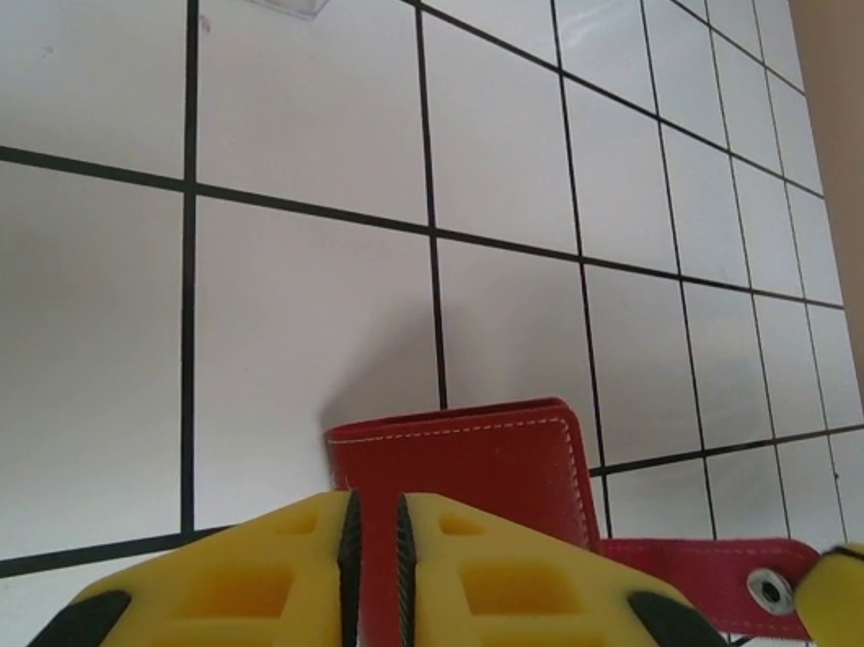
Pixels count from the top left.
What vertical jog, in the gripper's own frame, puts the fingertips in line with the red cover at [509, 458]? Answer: Shift 4.9 cm down.
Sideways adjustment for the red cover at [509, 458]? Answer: 3.6 cm right, more or less.
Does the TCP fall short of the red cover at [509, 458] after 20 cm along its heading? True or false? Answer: False.
